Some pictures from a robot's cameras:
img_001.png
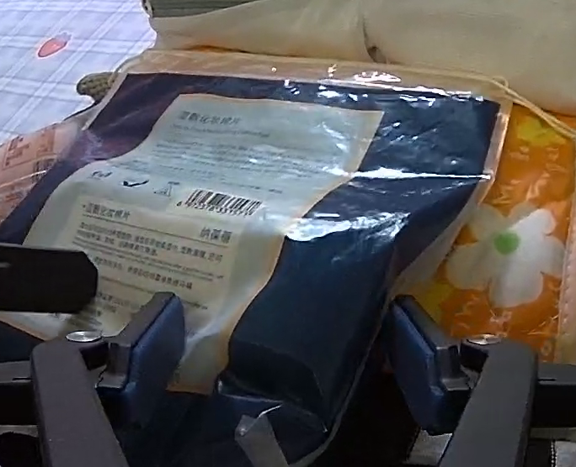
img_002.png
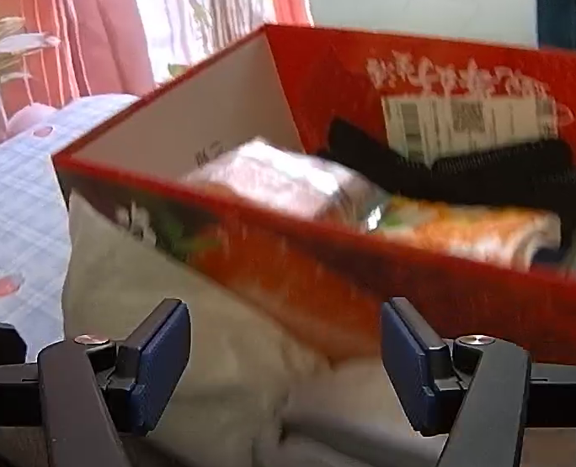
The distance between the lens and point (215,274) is 0.30 m.
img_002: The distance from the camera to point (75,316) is 0.29 m.
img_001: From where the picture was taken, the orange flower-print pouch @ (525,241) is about 0.18 m away.
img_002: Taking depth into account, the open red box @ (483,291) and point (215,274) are 0.13 m apart.
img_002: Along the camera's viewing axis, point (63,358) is 0.09 m out.
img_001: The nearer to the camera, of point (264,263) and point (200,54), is point (264,263).
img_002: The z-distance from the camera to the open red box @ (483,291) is 0.22 m.
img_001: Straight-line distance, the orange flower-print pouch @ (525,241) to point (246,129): 0.09 m.
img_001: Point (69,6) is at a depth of 0.48 m.
